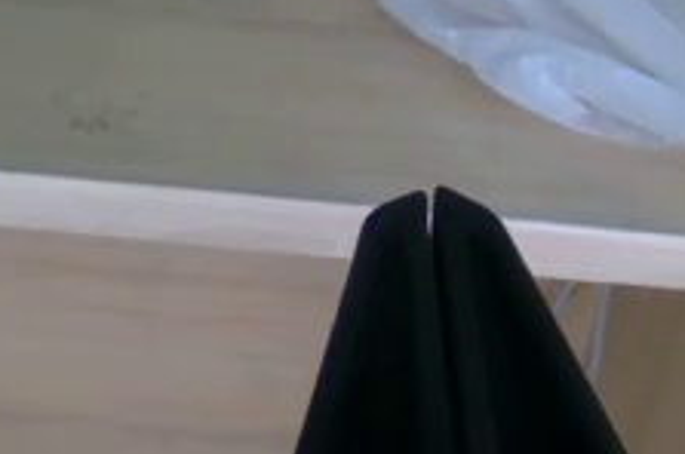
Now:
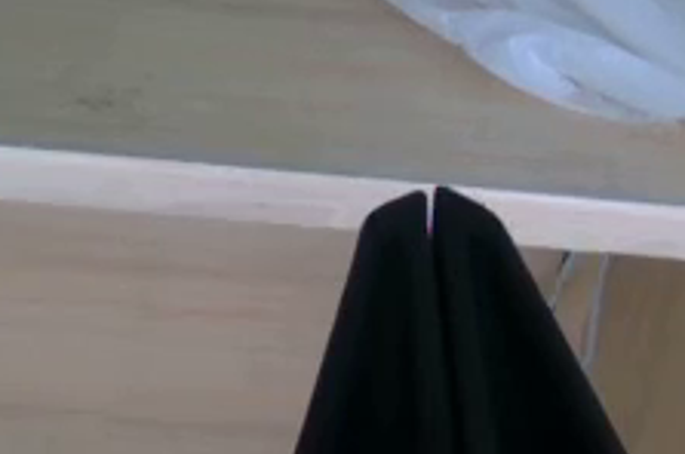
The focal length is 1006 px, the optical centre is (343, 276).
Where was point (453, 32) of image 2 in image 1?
[461, 50]
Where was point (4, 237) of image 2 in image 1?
[3, 244]
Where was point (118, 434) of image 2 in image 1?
[117, 441]
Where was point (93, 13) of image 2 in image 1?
[92, 29]
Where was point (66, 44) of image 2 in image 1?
[63, 62]
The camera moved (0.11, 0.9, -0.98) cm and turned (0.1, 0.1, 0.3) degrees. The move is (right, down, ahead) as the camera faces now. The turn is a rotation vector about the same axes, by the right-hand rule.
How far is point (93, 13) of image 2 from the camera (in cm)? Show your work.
Same point in image 1: (92, 29)
Lens distortion: small
With the camera's turn undone = (92, 29) rotated by (-0.1, -0.1, -0.3) degrees = (89, 32)
Shift in y = 32 - 13 = 19 px
Pixels from centre = 32 - 276 = -244 px
Depth = (focal length * move down - pixels from centre * move ahead) / shift = (1006 * 0.9 - (-244) * (-0.98)) / 19 = (905.4 - 239.12) / 19 = 666.28 / 19 = 35.1 cm
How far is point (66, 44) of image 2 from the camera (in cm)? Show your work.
Same point in image 1: (63, 62)
Lens distortion: small
With the camera's turn undone = (63, 62) rotated by (-0.1, -0.1, -0.3) degrees = (60, 65)
Shift in y = 65 - 44 = 21 px
Pixels from centre = 65 - 276 = -211 px
Depth = (focal length * move down - pixels from centre * move ahead) / shift = (1006 * 0.9 - (-211) * (-0.98)) / 21 = (905.4 - 206.78) / 21 = 698.62 / 21 = 33.3 cm
